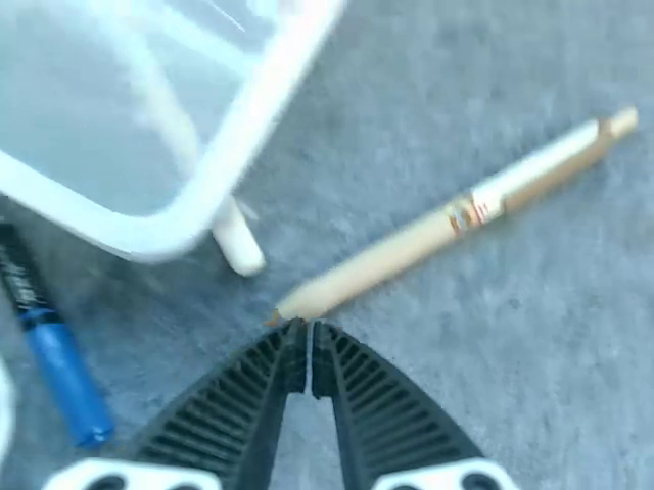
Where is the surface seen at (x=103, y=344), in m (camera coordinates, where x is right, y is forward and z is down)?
(-0.079, 0.157, 0.034)

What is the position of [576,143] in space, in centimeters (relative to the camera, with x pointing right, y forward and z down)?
(8.3, 16.0, -3.5)

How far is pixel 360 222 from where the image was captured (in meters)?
0.16

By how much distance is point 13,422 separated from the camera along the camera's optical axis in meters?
0.15

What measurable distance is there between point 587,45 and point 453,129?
6.2cm

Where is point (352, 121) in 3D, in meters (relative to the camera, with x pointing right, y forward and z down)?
(0.005, 0.171, -0.046)

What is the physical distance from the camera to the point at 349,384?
10.2 cm

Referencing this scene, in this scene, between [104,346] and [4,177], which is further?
[104,346]

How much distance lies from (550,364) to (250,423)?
0.11 m

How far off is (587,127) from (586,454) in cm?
11.0

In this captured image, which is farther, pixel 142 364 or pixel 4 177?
pixel 142 364

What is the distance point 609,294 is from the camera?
0.514ft

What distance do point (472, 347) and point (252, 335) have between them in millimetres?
74

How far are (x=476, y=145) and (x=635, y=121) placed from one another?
55 mm

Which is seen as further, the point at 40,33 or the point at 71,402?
the point at 40,33

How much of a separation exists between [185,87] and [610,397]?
0.598 ft

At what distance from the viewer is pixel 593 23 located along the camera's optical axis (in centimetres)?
17.6

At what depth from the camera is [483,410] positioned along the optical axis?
0.492 feet

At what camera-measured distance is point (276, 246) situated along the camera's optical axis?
162 mm

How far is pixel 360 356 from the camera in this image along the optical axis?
111mm

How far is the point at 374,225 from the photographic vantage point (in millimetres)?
163
